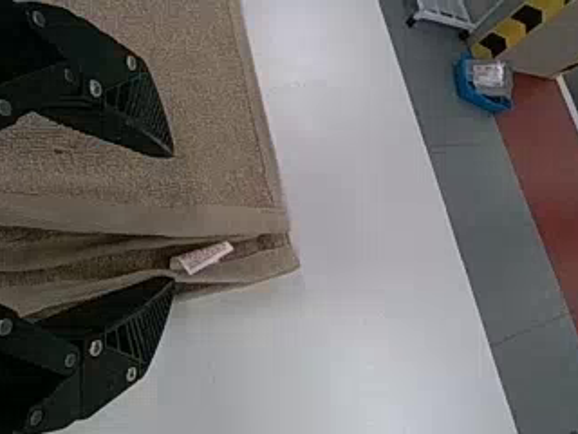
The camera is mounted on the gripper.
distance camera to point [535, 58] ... 206.6cm
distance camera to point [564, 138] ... 221.5cm
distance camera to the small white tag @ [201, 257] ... 21.5cm
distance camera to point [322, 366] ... 24.7cm
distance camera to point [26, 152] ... 20.0cm
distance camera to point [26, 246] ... 18.5cm
